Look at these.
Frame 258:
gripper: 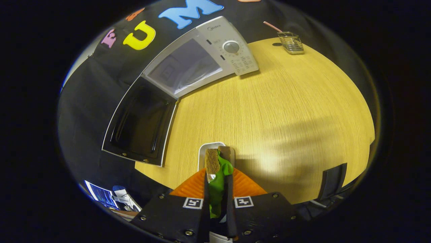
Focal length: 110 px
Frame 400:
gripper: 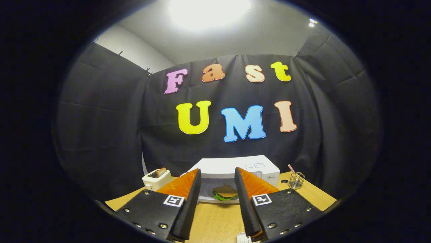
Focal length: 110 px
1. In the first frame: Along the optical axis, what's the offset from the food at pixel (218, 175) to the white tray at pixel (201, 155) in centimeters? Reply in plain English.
From the viewpoint, the white tray at pixel (201, 155) is farther than the food at pixel (218, 175) by approximately 13.3 cm.
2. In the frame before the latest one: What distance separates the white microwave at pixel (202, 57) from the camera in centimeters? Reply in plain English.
The white microwave at pixel (202, 57) appears at a camera distance of 30.0 cm.
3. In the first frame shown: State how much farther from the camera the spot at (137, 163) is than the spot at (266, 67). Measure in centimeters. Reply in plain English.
The range offset of the spot at (137, 163) beyond the spot at (266, 67) is 24.3 cm.
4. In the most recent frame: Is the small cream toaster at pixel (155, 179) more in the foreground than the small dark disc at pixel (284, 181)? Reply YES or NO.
YES
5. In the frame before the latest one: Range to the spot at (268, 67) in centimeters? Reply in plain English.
The depth of the spot at (268, 67) is 29.7 cm.
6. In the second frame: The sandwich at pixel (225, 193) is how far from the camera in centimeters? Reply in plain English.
The z-distance from the camera to the sandwich at pixel (225, 193) is 44.8 cm.
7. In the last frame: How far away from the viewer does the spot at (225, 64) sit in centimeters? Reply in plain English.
The z-distance from the camera to the spot at (225, 64) is 99.4 cm.
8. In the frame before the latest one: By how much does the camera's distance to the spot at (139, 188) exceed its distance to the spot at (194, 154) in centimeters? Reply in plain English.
The difference in camera distance, the spot at (139, 188) minus the spot at (194, 154), is 44.8 cm.
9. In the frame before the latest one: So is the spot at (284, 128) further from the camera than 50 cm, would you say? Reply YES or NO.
NO
